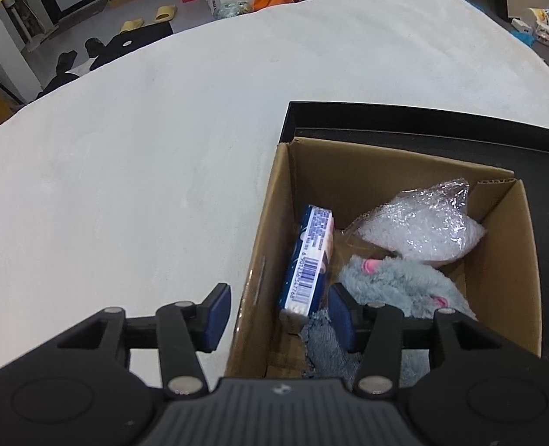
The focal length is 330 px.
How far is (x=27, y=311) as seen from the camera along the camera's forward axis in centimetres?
24.8

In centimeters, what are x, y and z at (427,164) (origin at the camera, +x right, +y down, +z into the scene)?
(8.1, -3.0, 15.6)

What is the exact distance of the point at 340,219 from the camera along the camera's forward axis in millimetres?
211

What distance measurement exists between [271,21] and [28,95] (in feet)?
4.585

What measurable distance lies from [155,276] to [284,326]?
0.126 meters

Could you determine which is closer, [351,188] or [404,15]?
[351,188]

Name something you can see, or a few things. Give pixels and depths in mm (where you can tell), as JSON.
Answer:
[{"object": "cardboard box", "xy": [497, 254], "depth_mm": 157}, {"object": "blue-and-white packet", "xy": [310, 262], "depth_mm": 168}, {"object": "white bed cover", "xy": [153, 140], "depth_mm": 329}, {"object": "grey plush toy", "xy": [406, 284], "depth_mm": 147}, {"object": "black tray", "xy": [450, 127], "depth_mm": 256}, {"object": "clear plastic bag", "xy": [418, 222]}]

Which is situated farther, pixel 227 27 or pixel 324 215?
pixel 227 27

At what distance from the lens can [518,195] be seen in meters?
0.139

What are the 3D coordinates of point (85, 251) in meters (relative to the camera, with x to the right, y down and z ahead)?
(-0.180, 0.028, 0.272)

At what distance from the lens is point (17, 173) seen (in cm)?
35.6

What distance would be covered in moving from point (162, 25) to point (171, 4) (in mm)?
823

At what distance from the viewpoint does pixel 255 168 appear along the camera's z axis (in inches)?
11.28

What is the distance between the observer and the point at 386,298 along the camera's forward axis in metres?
0.146

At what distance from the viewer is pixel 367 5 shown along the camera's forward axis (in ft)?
1.382

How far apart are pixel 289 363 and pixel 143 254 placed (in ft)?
0.499

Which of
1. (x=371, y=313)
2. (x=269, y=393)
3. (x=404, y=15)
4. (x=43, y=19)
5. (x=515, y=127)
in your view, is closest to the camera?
(x=269, y=393)

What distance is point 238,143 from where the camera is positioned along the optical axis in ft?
0.998
